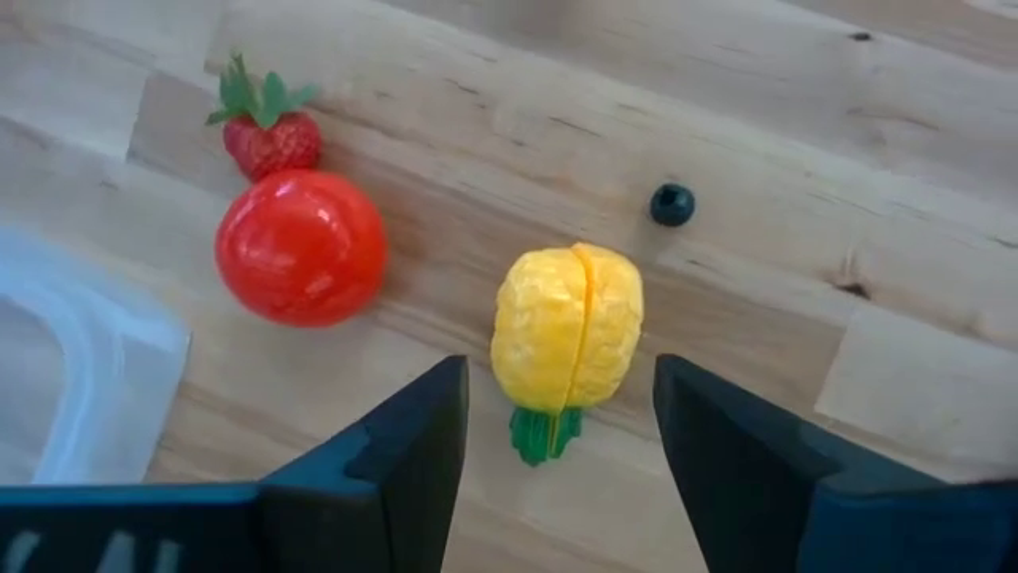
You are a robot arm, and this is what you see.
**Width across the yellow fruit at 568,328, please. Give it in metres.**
Probably around 0.046 m.

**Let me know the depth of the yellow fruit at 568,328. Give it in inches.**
Somewhere near 6.2 in.

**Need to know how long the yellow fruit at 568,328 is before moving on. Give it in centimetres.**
Roughly 7.5 cm.

